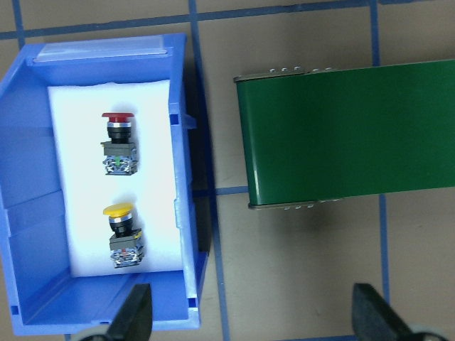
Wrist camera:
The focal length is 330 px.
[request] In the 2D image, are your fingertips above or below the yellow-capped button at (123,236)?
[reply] below
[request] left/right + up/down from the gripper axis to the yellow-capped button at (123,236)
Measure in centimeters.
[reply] left by 14.8 centimeters / down by 5.3 centimeters
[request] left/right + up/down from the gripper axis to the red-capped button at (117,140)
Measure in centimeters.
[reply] left by 15.1 centimeters / up by 6.8 centimeters
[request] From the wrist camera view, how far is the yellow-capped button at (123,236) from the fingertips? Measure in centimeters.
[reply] 29.5 centimeters
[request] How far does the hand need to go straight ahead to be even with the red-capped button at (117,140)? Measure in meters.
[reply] 0.251 meters
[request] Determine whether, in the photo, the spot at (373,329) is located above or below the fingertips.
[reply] below
